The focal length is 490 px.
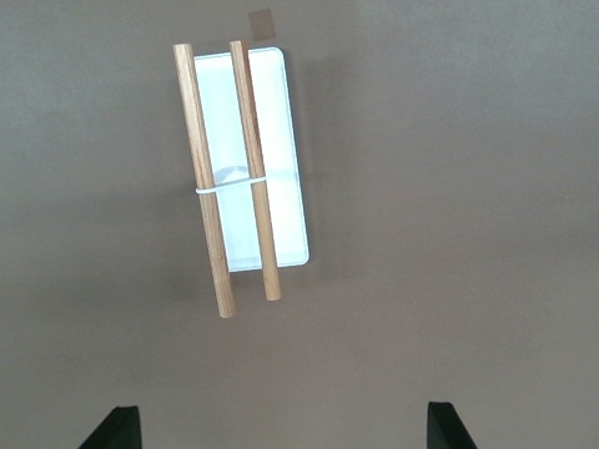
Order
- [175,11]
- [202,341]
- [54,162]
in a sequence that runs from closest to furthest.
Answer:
[175,11] < [54,162] < [202,341]

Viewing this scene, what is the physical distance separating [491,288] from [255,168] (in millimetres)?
318

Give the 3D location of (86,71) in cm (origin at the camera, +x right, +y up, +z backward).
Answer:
(-22.7, 16.3, -52.4)

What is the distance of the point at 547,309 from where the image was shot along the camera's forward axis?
1.848ft

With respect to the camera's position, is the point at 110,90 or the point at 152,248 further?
the point at 152,248

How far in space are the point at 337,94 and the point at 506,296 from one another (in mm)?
306

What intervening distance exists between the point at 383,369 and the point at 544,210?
10.55 inches

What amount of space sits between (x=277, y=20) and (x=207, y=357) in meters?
0.399

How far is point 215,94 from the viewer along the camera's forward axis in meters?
0.509

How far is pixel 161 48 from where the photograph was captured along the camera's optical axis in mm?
514

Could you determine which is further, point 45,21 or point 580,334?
point 580,334

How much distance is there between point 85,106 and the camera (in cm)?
53.3

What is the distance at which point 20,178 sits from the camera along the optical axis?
55.6 cm

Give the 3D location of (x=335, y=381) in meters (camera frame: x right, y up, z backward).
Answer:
(0.045, -0.196, -0.601)

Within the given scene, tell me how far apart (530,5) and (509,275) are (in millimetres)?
292

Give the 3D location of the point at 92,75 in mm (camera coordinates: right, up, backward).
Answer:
(-221, 160, -525)

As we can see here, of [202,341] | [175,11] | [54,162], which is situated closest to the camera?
[175,11]

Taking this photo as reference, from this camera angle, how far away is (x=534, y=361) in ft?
1.905

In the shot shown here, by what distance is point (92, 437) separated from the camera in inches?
5.21

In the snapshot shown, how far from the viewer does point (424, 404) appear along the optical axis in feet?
1.978

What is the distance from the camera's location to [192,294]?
58.1 cm

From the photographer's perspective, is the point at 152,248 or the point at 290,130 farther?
the point at 152,248

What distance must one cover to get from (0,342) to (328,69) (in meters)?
0.518
